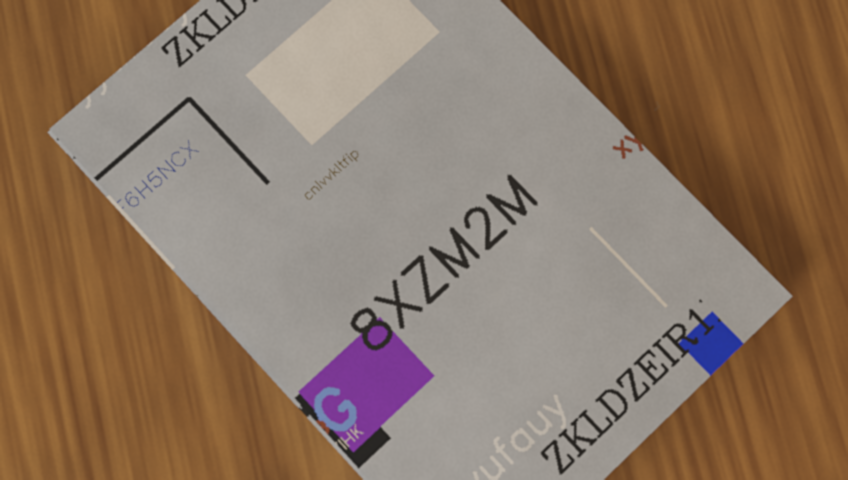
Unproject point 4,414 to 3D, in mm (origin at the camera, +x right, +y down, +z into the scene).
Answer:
(-120, 50, 388)

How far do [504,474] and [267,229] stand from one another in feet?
0.31

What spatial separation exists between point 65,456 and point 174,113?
103 millimetres

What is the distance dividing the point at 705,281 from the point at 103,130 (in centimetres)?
17.7

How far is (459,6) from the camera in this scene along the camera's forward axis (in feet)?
1.30

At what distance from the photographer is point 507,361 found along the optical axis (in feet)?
1.24

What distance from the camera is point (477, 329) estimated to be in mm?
379

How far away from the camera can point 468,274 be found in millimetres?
382

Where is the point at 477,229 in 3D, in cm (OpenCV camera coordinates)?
(1.5, -0.3, 38.4)

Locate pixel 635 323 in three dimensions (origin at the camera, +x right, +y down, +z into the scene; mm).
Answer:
(59, 23, 380)

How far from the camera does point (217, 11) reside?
15.58 inches

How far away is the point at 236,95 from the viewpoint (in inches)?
15.39

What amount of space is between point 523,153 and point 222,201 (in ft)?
0.28

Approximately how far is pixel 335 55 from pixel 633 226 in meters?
0.10

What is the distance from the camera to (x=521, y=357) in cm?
37.8

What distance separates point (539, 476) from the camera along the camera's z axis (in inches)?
14.62

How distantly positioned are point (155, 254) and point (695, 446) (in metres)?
0.17

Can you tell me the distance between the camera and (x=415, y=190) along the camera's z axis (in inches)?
15.21
